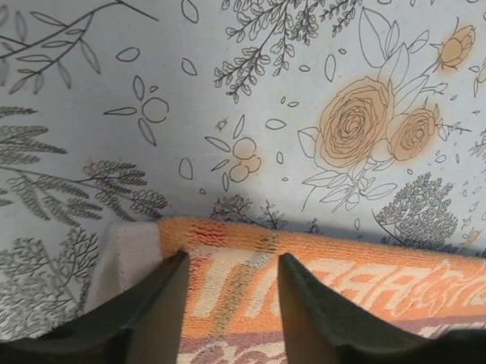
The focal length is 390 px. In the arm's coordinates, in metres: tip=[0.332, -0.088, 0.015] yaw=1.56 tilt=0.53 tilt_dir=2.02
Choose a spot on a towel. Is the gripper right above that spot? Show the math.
Towel: pixel (437, 292)
Where the gripper would land: (228, 255)
Error right in the image: about 0.163 m
Error up in the image: about -0.106 m
Image right, in the arm's axes = (cos(yaw), sin(yaw)) = (cos(1.56), sin(1.56)) = (0.011, 1.000)
Image up, in the arm's axes = (-sin(yaw), cos(yaw)) = (-1.000, 0.011)
Move = error right * image right + error up * image up = 0.163 * (0.011, 1.000) + (-0.106) * (-1.000, 0.011) = (0.108, 0.162) m
Goal = tip + move = (0.332, -0.088) + (0.108, 0.162) = (0.440, 0.074) m
Length of the move = sqrt(0.108^2 + 0.162^2) = 0.195 m
Lined up (within 0.02 m)? 0.195 >= 0.02, so no
